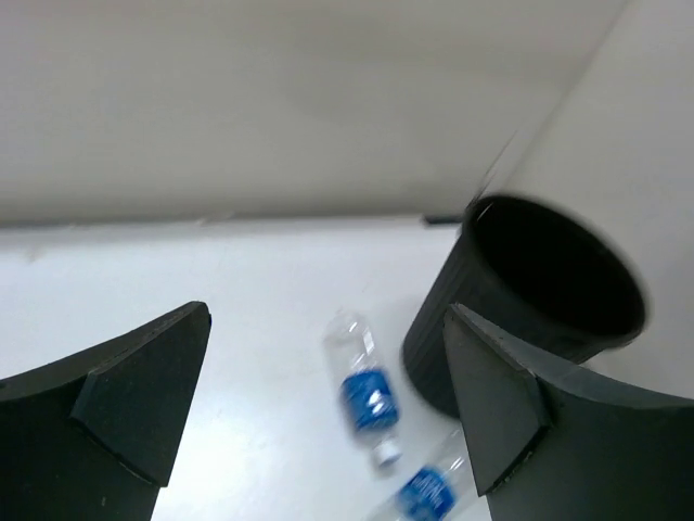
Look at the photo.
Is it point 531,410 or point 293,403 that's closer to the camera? point 531,410
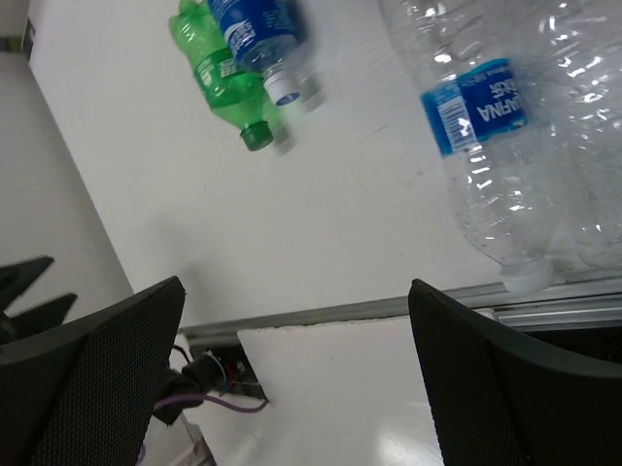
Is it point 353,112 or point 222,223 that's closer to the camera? point 353,112
